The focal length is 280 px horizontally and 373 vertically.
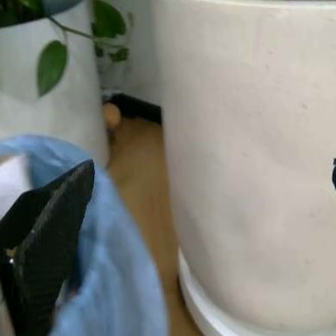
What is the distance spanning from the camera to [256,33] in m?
0.244

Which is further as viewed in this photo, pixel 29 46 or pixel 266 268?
pixel 29 46

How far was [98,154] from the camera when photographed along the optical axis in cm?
93.6

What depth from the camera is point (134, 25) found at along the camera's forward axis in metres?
1.054

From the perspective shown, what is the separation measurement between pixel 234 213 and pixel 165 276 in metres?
0.384

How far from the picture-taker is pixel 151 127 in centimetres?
113.9

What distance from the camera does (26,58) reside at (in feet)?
2.277

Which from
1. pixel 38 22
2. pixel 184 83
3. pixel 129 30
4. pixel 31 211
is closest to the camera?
pixel 31 211

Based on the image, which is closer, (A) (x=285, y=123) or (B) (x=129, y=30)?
(A) (x=285, y=123)

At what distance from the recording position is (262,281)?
0.372 metres

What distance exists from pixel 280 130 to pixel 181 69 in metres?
0.127

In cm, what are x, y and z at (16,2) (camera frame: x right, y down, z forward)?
(-37.8, -31.2, 70.8)

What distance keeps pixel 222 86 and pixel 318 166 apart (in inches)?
4.57

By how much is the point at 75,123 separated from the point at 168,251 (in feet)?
1.279

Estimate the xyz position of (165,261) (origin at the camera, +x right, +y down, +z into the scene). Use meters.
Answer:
(-0.006, 0.179, 0.714)

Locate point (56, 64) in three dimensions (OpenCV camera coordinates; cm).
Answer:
(-22.9, -16.0, 58.4)

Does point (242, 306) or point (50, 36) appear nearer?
point (242, 306)

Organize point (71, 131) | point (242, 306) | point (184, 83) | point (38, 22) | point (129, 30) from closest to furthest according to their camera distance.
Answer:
1. point (184, 83)
2. point (242, 306)
3. point (38, 22)
4. point (71, 131)
5. point (129, 30)

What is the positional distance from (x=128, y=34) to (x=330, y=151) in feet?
3.142

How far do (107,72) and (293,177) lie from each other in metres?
1.096

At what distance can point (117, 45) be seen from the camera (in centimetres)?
109.3

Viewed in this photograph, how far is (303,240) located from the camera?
320 mm

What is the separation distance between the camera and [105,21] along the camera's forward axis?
0.581 m
